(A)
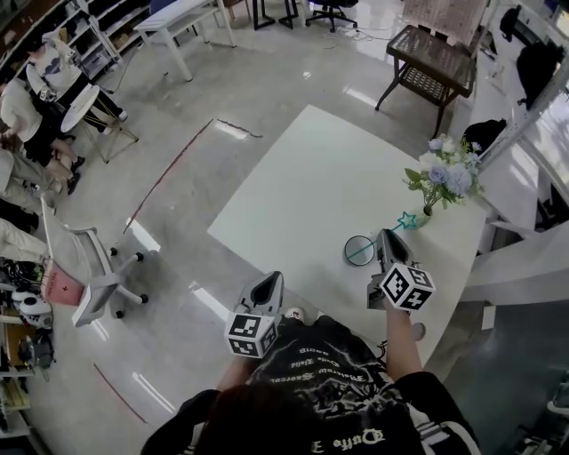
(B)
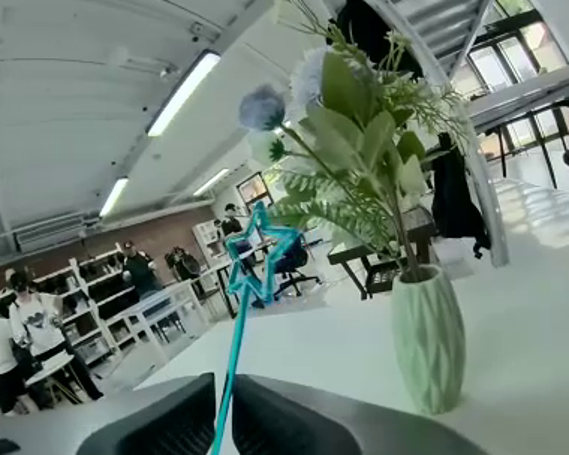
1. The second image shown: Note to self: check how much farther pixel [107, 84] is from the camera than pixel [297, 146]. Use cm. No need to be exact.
About 156 cm
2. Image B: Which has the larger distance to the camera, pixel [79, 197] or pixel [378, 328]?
Pixel [79, 197]
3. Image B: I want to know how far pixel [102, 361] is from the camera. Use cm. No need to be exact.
About 282 cm
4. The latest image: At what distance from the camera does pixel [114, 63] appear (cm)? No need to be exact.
About 133 cm
